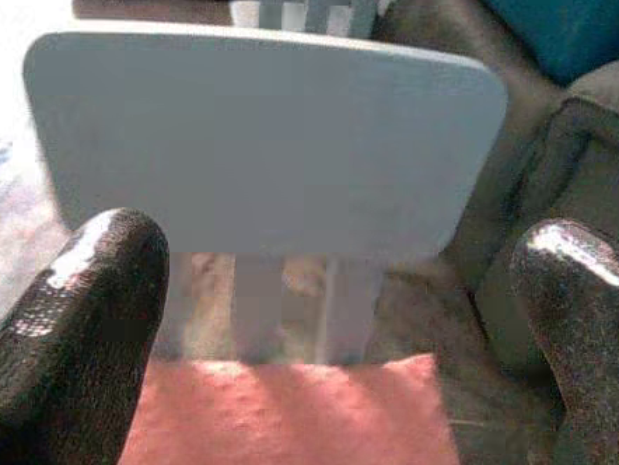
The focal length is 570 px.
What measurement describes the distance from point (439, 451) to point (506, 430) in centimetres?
49.6

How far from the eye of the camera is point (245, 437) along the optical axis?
18.98 inches

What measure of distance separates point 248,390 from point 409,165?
0.25 meters

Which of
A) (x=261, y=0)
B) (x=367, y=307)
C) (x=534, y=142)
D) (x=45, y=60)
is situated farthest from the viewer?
(x=261, y=0)

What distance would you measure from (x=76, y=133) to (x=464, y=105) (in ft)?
1.00

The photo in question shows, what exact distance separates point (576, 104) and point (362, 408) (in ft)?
1.49

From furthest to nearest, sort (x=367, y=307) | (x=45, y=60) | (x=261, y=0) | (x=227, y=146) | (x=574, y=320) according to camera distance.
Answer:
(x=261, y=0), (x=367, y=307), (x=227, y=146), (x=45, y=60), (x=574, y=320)

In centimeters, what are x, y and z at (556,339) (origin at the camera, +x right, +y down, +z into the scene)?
(4.0, 1.7, 9.2)

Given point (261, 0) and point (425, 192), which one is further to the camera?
point (261, 0)

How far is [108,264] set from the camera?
0.265ft

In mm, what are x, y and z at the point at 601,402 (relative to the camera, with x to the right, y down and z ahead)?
(41, 24, 80)

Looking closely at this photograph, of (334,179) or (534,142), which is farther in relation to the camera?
(534,142)

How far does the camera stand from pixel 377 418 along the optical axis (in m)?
0.52

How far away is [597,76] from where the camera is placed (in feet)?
2.24

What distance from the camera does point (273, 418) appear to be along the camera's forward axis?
50.0 cm

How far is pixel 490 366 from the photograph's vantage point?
1022 millimetres

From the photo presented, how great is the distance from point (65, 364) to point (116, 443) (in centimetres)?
2.4

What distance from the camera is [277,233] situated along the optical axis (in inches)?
19.71

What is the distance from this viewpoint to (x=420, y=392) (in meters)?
0.55

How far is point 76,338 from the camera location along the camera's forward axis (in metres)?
0.07

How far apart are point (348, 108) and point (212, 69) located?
108mm

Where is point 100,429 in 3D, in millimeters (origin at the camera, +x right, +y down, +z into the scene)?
(-27, 25, 74)
